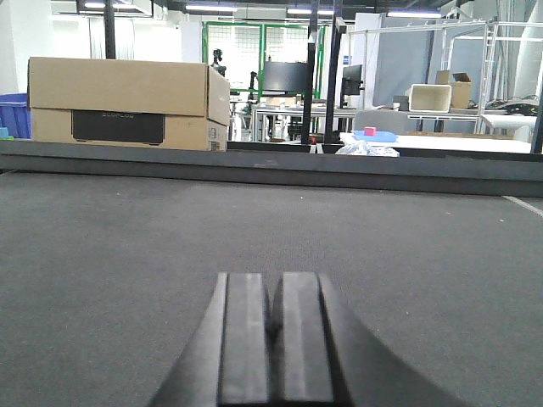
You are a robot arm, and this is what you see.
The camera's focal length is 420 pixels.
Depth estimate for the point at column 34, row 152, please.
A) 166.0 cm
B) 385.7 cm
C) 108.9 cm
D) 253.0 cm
C) 108.9 cm
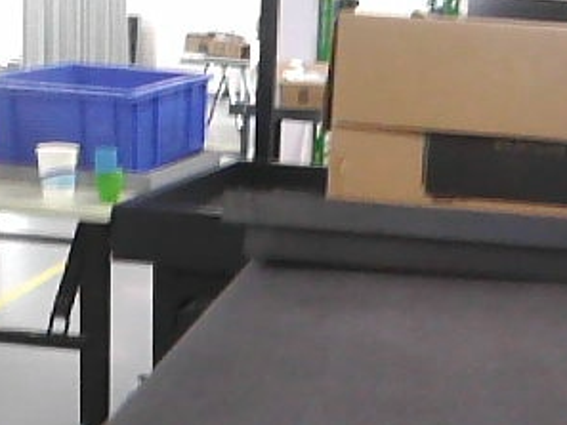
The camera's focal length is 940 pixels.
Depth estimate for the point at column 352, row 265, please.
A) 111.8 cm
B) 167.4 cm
A) 111.8 cm
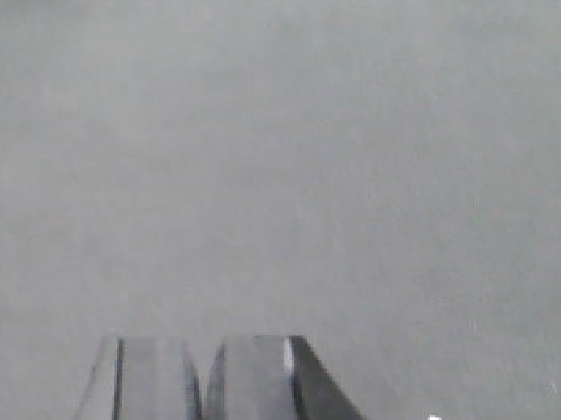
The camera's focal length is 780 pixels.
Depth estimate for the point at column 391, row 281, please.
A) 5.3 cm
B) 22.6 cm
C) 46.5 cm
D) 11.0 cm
C) 46.5 cm
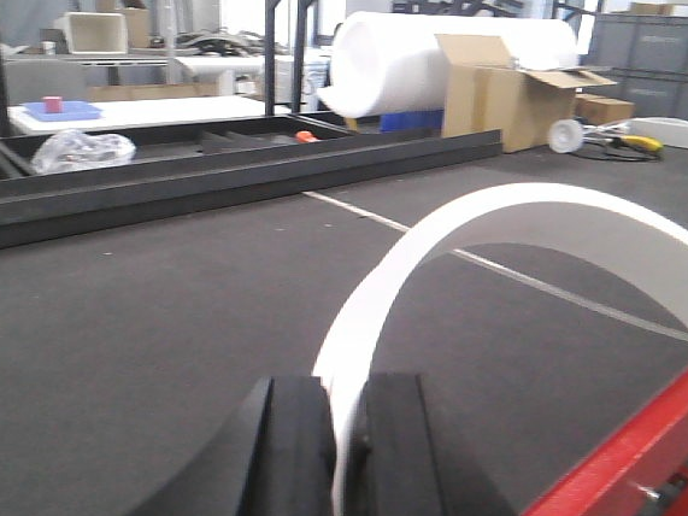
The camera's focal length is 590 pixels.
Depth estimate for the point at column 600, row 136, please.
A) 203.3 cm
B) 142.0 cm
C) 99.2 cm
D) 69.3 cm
A) 203.3 cm
